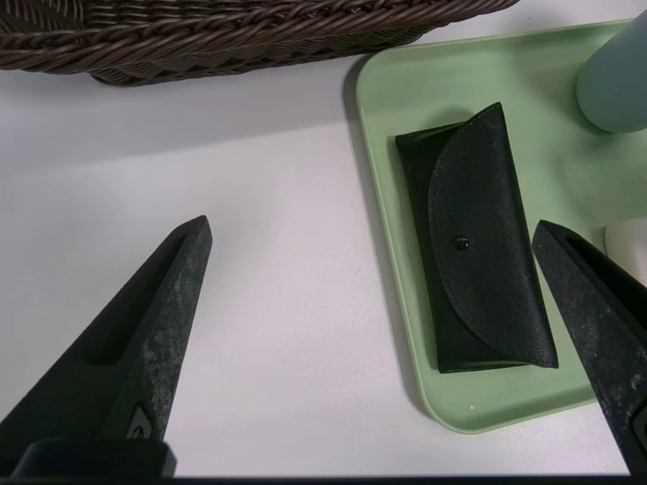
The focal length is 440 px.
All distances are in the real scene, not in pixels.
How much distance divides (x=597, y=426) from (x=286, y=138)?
295mm

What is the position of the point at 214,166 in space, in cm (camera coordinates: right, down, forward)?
(-7.4, -5.1, 29.8)

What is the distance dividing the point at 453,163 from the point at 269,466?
22.4 centimetres

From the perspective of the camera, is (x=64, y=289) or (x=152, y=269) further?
(x=64, y=289)

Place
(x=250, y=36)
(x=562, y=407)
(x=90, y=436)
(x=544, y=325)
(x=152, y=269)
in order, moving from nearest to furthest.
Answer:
(x=90, y=436), (x=152, y=269), (x=250, y=36), (x=544, y=325), (x=562, y=407)

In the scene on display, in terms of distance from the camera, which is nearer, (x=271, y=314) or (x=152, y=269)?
(x=152, y=269)

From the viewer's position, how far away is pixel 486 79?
0.323 metres

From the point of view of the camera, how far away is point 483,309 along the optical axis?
263mm

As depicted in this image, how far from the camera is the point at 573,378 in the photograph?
0.294 meters

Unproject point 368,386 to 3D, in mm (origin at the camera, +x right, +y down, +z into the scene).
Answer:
(30, 95, 284)

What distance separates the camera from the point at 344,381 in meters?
0.284

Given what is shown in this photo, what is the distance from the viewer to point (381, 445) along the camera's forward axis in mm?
279

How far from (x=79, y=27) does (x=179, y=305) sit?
0.892 feet

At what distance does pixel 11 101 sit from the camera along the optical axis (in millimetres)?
294

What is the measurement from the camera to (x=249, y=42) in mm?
209

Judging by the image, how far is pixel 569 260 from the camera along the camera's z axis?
102 mm

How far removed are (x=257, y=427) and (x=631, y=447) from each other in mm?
232

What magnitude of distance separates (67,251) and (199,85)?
0.142 metres

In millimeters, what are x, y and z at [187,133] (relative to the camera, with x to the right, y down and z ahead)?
(-93, -75, 300)

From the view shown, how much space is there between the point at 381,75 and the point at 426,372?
21.1 cm

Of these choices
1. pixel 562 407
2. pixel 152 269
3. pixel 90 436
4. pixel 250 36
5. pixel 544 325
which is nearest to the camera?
pixel 90 436

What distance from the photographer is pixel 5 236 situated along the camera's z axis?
11.05 inches

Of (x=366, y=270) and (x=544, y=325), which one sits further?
(x=366, y=270)
